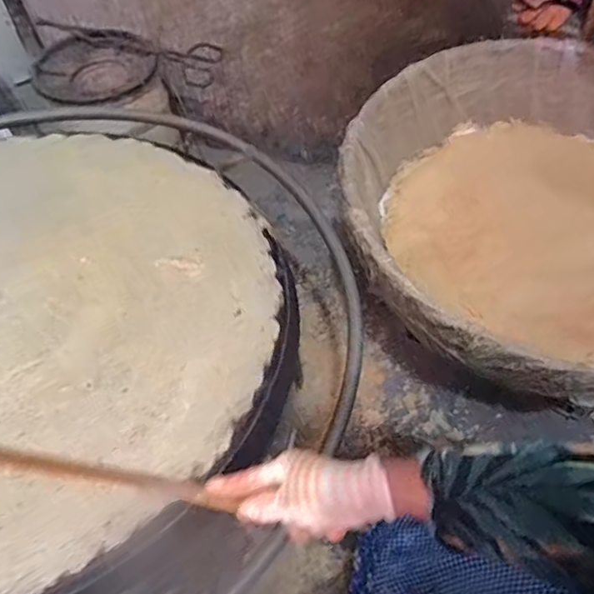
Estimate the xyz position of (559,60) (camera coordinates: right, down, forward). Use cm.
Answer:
(55.1, -49.5, 107.2)

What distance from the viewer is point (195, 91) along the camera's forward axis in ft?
4.96

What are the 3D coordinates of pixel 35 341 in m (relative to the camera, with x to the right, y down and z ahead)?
(-0.285, 0.052, 0.639)

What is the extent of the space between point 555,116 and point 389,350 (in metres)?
0.65

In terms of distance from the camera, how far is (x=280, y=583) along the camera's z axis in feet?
3.04

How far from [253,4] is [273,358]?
3.286 feet

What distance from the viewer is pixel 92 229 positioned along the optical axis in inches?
28.69

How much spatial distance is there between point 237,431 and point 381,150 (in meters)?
0.69

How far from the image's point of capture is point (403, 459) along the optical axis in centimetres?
104.0

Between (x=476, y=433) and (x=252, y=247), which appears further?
(x=476, y=433)

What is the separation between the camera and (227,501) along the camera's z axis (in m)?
0.50

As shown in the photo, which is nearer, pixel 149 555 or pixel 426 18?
pixel 149 555

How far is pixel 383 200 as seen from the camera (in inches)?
41.06

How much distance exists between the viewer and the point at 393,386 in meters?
1.14

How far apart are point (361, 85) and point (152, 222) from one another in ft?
2.63

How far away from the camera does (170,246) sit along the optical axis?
2.321 ft

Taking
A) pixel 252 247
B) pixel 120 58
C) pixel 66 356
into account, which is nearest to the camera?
pixel 66 356

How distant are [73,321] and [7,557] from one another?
0.25 metres

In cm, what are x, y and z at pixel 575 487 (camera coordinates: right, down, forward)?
(19.6, 13.5, 34.2)

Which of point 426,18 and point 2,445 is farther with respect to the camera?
point 426,18

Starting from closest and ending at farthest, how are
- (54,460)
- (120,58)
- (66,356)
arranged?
(54,460) → (66,356) → (120,58)

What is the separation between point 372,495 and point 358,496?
0.01m

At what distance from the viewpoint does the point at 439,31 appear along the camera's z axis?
1.17 meters
